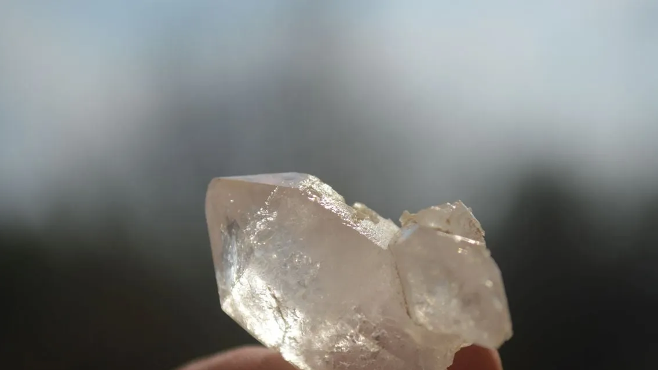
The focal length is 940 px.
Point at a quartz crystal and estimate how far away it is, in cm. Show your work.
Position in the image: (355, 289)
Opposite edges: (205, 213), (497, 346)
Span in pixels = √((497 - 205)² + (346 - 213)²) = 321 px
Actual span ≈ 3.0 cm
Depth = focal length × actual span / span in pixels = 940 × 3.0 / 321 = 8.8 cm
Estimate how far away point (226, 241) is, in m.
0.093
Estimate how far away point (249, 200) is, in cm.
9.1
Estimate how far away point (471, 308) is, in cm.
8.1
